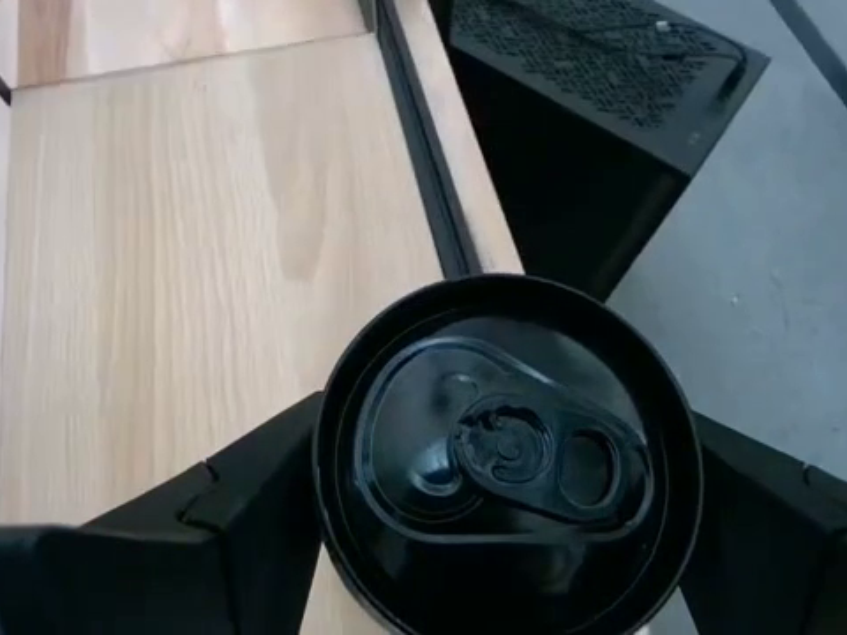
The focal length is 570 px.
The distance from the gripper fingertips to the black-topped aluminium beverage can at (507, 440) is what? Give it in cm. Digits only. 3.7
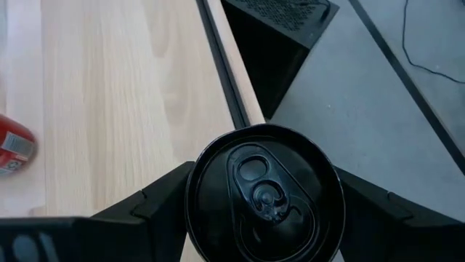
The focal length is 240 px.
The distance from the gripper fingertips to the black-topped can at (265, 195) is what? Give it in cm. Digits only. 2.4
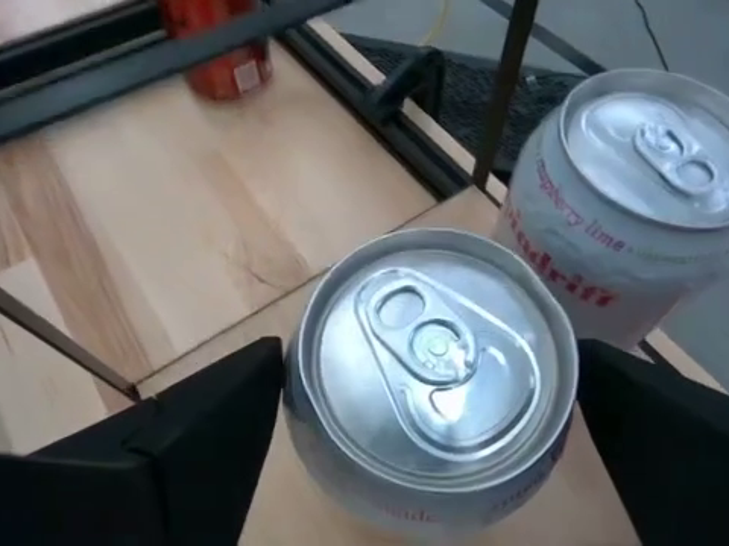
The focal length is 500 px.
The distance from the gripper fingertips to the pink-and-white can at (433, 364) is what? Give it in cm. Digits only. 1.8
